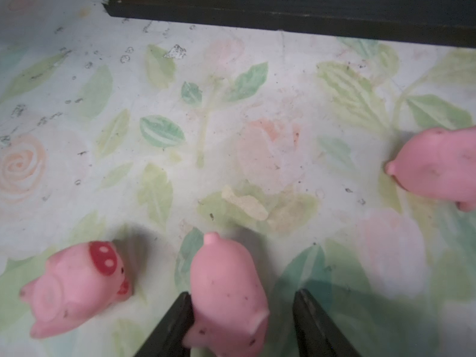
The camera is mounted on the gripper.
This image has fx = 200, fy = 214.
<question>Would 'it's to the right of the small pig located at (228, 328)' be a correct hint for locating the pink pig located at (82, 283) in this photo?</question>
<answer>No.</answer>
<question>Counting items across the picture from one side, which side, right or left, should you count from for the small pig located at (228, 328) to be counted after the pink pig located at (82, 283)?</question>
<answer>Left.</answer>
